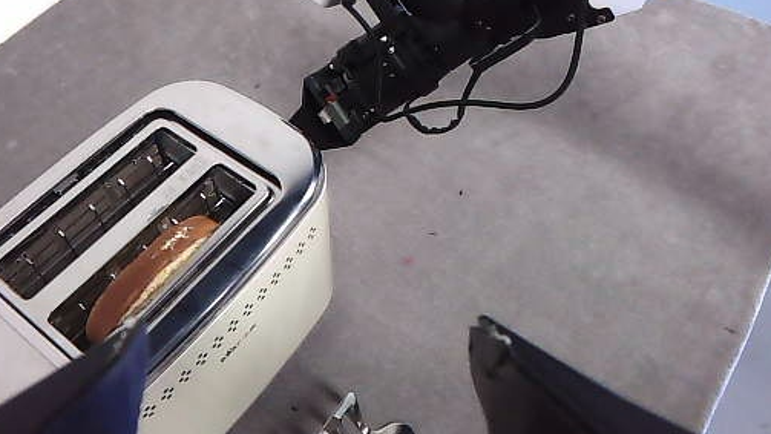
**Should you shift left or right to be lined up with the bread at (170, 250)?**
left

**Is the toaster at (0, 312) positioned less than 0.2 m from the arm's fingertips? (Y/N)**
N.

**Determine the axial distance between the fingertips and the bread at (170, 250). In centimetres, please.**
26.2

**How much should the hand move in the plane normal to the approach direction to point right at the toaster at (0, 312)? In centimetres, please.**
left 17.4 / down 12.4

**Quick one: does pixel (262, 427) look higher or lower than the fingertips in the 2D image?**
Lower.

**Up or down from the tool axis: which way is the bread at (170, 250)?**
down

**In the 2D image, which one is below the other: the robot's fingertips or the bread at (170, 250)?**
The robot's fingertips.

